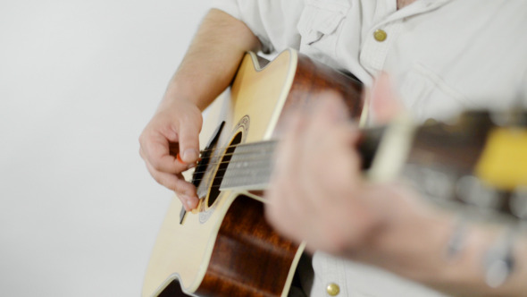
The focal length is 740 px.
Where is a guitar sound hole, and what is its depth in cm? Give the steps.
Location: (222, 170)
Endpoints: (207, 206), (238, 132)
Apparent size = √((238 − 207)² + (206 − 132)²) = 80 px
Actual size ≈ 10.0 cm
Depth = focal length × actual size ÷ apparent size = 740 × 10.0 ÷ 80 = 92.5 cm
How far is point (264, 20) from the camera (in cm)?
113.1
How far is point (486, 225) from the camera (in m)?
0.54
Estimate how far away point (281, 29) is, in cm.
113.7
